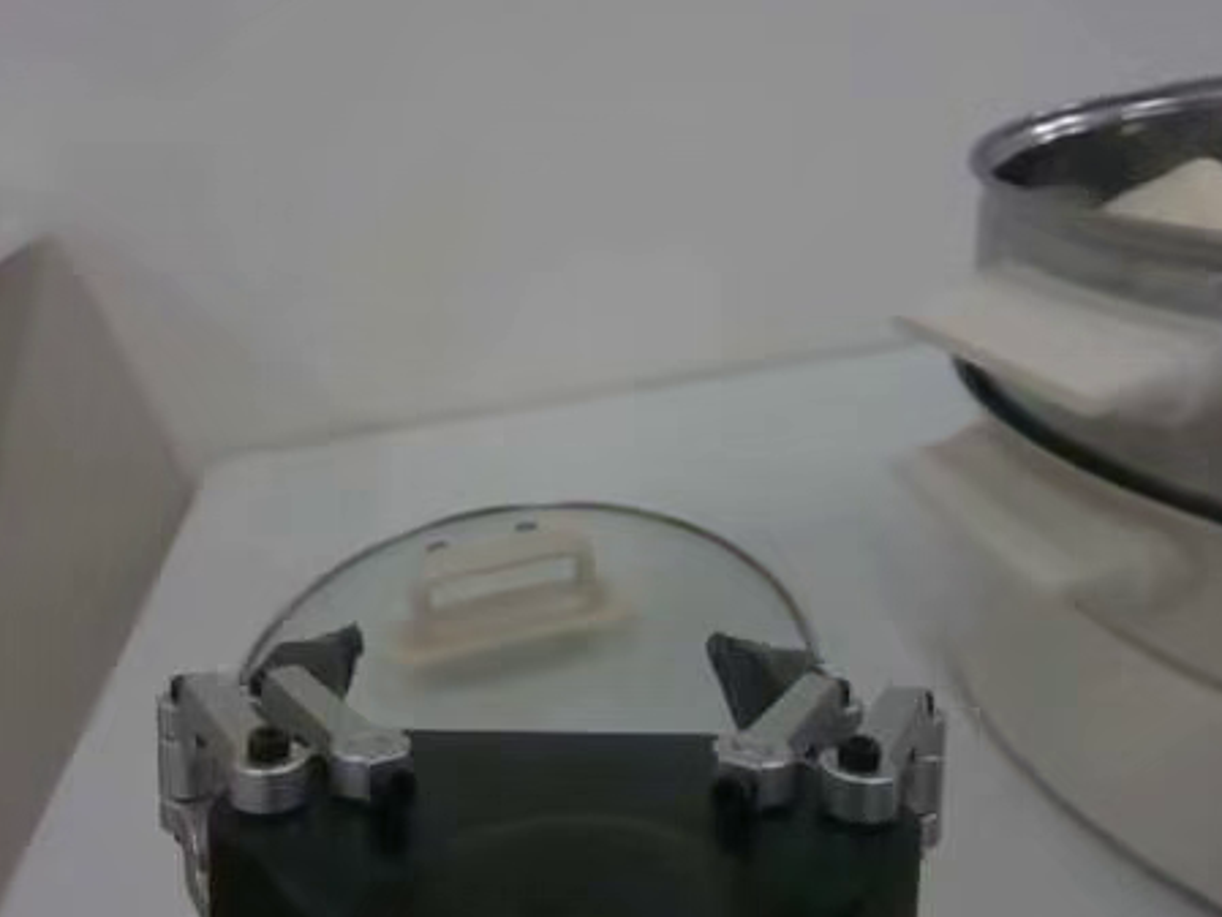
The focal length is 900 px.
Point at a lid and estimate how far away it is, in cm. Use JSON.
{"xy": [540, 613], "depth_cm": 41.1}
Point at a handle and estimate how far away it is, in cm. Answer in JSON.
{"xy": [1109, 357], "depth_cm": 21.8}
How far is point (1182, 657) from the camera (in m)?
0.26
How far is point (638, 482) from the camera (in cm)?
57.5
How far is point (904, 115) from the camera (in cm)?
62.8
